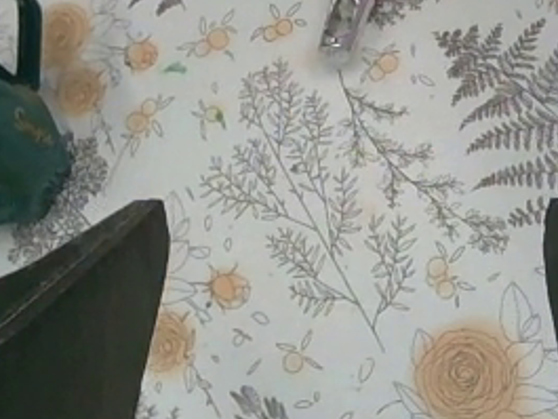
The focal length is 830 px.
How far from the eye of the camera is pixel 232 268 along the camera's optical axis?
0.402 metres

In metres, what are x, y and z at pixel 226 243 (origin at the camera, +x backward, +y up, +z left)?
(-0.407, -0.015, 0.025)

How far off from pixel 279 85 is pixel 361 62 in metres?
0.044

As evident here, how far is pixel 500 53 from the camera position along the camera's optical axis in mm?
387

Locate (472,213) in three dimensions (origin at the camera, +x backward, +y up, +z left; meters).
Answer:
(-0.372, -0.002, -0.088)

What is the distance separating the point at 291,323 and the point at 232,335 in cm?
2.9

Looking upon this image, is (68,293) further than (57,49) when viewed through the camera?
No

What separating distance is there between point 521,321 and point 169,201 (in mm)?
180

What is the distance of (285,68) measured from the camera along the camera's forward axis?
1.381ft

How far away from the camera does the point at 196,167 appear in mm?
422

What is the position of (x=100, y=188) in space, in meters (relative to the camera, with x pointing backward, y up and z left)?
(-0.437, 0.012, 0.091)

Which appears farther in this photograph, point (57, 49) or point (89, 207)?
point (57, 49)

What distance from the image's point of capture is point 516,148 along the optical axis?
374mm

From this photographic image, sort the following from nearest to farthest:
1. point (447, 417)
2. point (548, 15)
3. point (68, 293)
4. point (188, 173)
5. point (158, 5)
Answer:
point (68, 293), point (447, 417), point (548, 15), point (188, 173), point (158, 5)

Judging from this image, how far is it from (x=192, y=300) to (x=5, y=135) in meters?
0.113

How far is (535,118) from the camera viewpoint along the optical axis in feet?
1.227

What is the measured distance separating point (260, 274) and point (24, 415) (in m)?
0.303

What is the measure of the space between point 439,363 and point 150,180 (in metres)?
0.171

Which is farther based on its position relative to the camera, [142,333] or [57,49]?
[57,49]

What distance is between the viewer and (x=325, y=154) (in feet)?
1.320

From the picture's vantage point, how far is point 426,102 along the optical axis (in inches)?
15.48

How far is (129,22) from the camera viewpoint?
0.459m

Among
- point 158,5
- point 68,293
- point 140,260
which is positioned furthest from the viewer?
point 158,5
